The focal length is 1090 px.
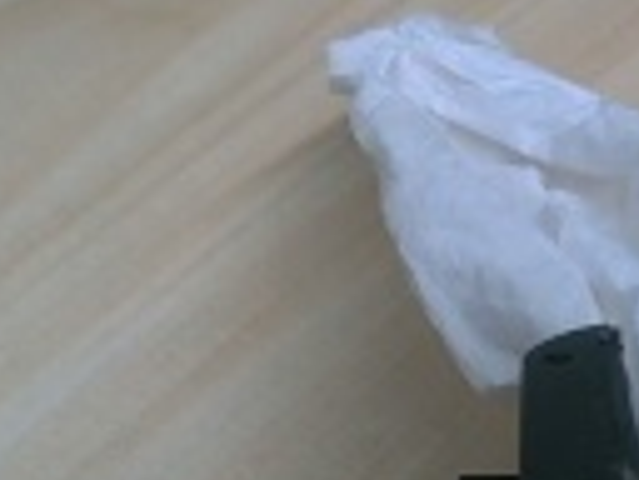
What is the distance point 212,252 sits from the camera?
15.1cm

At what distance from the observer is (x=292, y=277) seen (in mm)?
148

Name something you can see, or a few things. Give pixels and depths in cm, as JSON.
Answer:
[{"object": "crumpled tissue", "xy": [601, 222], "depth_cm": 13.2}]

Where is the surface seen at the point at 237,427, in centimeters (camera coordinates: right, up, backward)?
(-1.0, -2.3, -13.6)

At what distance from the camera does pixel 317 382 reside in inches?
5.46

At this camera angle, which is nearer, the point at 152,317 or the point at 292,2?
the point at 152,317

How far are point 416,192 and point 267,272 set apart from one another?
0.026 meters

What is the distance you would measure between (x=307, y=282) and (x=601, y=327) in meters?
0.051

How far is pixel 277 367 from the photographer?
14.0 centimetres

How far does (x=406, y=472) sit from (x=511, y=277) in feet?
0.092

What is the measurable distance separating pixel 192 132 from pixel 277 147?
0.012m

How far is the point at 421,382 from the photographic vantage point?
0.435ft

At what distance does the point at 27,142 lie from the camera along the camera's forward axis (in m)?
0.164

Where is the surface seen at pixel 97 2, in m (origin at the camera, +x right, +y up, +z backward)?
(-0.032, 0.035, -0.180)

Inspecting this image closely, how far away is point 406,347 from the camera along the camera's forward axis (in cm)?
13.6

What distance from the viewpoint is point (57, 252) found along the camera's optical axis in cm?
15.3

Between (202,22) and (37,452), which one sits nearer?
(37,452)
